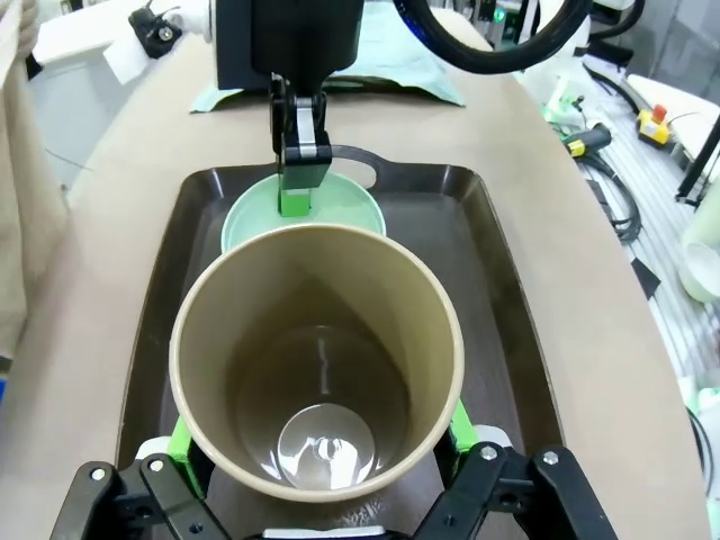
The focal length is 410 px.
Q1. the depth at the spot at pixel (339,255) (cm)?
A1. It's about 13.9 cm away.

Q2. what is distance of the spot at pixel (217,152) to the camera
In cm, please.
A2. The spot at pixel (217,152) sits about 42.9 cm away.

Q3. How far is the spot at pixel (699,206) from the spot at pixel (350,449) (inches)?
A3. Around 29.6 in.

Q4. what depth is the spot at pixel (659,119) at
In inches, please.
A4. About 28.7 in from the camera.

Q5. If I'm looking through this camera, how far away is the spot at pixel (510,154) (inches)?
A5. The spot at pixel (510,154) sits about 17.6 in away.

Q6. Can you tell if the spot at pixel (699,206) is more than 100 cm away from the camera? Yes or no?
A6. no

